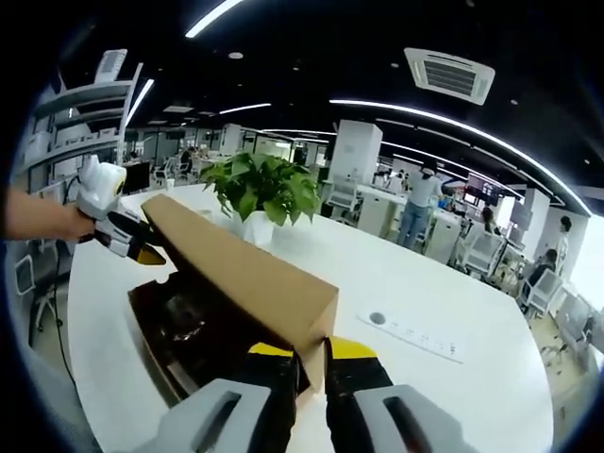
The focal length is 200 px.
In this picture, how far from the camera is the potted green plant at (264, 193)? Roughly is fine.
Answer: about 2 ft
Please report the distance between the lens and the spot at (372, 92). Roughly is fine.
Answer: about 9 ft
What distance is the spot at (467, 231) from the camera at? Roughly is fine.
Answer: about 7 ft
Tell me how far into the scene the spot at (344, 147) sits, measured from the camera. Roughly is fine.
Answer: about 17 ft
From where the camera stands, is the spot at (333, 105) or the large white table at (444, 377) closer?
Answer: the large white table at (444, 377)
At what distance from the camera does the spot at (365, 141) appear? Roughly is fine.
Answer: about 16 ft
